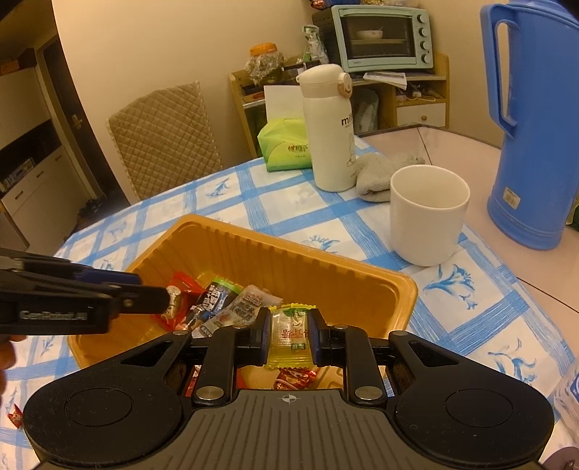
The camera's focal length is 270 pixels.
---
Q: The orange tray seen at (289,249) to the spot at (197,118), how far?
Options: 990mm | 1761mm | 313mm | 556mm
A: 990mm
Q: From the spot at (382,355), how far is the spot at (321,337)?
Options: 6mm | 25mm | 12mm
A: 25mm
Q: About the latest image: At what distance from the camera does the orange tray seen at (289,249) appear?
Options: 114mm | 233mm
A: 233mm
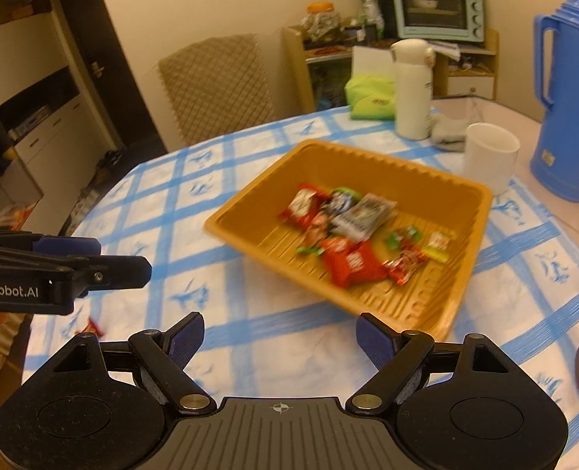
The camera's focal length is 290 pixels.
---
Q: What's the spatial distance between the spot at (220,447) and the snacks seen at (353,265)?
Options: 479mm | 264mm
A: 264mm
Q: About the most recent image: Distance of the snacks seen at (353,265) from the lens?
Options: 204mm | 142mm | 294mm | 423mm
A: 294mm
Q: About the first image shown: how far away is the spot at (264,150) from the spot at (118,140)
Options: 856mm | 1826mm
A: 856mm
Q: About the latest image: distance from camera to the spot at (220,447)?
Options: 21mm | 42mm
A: 42mm
